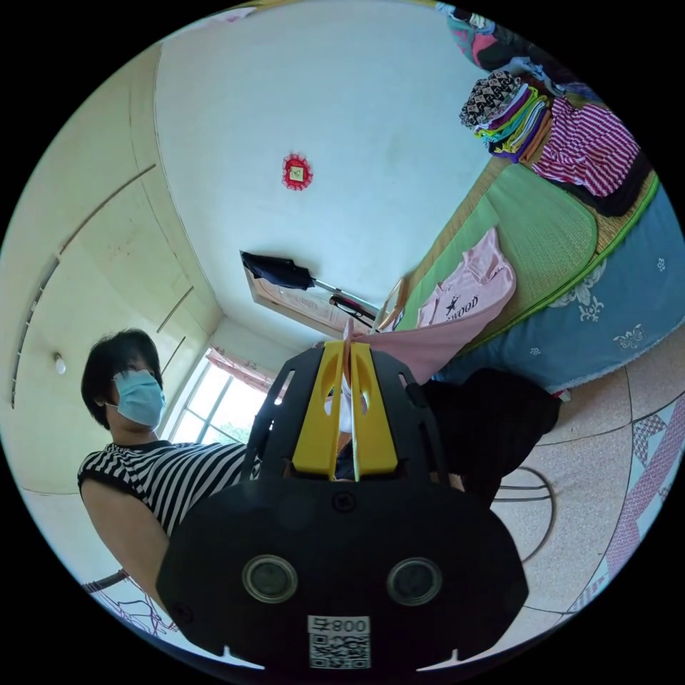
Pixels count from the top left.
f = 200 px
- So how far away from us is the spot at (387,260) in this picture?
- The spot at (387,260) sits about 165 centimeters away.
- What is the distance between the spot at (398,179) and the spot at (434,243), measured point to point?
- Somewhere around 53 centimeters.
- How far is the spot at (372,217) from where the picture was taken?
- Roughly 134 centimeters.
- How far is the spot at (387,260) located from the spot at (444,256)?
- Approximately 70 centimeters.
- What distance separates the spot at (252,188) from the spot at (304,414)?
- 210 centimeters or so.
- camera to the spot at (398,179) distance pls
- The spot at (398,179) sits about 102 centimeters away.
